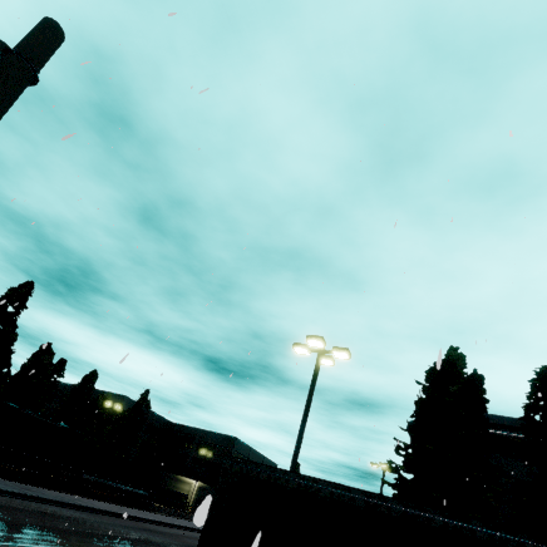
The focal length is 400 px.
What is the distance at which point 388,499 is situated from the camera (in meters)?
4.65

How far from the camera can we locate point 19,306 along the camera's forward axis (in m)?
40.3

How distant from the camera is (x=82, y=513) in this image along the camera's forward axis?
966 inches

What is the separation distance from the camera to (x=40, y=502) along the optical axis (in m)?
23.1

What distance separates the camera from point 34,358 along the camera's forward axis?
58.4 meters

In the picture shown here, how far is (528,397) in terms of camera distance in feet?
61.0

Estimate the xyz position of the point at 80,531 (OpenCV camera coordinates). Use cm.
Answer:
(-965, 1302, 1827)

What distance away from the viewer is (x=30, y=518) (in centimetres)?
1731

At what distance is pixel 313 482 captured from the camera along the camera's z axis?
5.06m

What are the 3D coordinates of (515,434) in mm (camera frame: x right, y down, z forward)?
(19100, 13061, 31071)

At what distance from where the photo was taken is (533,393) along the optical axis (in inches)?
725

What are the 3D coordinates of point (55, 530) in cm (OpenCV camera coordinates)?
(-994, 1181, 1662)
